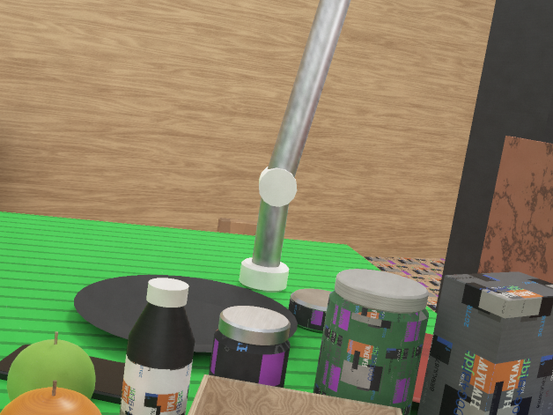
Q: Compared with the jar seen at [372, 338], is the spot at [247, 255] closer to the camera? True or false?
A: false
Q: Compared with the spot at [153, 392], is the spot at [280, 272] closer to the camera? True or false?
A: false
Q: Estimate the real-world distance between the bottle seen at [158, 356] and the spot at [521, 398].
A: The actual distance between the bottle seen at [158, 356] and the spot at [521, 398] is close to 293 millimeters.
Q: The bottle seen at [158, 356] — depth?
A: The z-distance from the camera to the bottle seen at [158, 356] is 495 millimeters.
